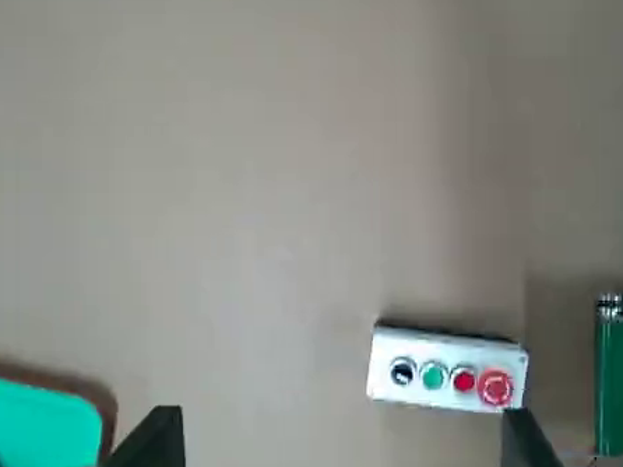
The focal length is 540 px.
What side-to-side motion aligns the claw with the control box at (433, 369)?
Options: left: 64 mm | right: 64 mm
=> right: 64 mm
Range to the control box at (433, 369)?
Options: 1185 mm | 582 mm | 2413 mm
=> 582 mm
